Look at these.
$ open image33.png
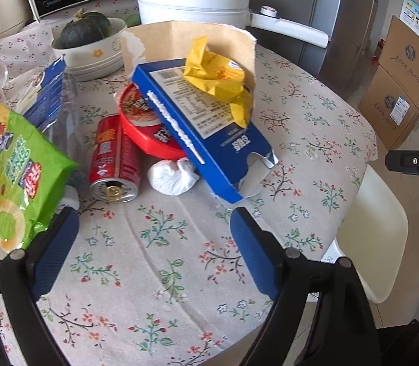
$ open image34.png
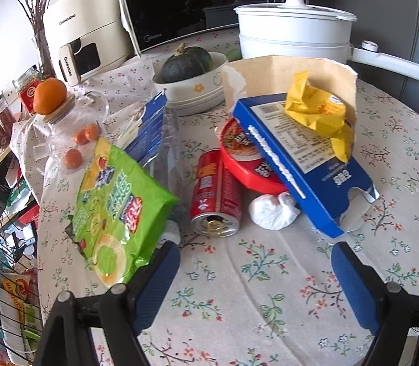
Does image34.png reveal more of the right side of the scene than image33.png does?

no

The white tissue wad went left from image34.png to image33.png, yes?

yes

